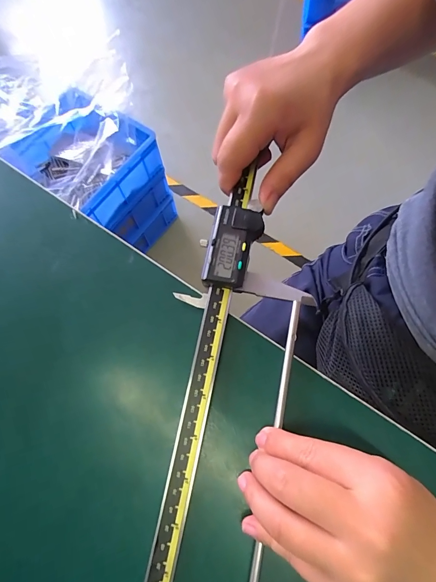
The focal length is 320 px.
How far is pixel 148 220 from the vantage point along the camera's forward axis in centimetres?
100.3

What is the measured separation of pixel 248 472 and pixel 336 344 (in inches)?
7.43

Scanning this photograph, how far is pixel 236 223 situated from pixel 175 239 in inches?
34.53

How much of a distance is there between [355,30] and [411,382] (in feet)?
0.911

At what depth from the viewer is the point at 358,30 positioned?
24.8 centimetres

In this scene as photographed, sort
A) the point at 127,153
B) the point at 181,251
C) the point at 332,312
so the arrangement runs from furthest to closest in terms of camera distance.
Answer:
the point at 181,251 → the point at 127,153 → the point at 332,312

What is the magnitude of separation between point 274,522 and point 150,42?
164.3 cm

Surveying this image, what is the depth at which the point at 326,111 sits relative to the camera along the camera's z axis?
244 millimetres

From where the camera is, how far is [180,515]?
0.173 meters

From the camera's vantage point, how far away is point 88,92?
863mm

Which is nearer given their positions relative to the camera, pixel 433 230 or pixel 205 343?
pixel 205 343

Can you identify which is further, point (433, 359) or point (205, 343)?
point (433, 359)

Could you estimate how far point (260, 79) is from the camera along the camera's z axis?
0.228 metres

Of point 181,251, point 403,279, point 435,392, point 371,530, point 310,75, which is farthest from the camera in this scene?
point 181,251

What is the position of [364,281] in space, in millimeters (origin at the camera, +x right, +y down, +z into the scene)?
(158, -6, 337)

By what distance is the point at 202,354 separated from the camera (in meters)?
0.209

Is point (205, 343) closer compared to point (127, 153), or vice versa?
point (205, 343)

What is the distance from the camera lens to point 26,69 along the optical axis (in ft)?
3.802

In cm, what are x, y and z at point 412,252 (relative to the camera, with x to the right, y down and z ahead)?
(18.9, -3.3, 30.6)

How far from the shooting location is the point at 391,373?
0.284m

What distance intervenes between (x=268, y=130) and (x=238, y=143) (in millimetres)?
21

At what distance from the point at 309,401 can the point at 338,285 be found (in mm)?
180

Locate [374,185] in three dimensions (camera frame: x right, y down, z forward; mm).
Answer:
(486, -310, 1010)
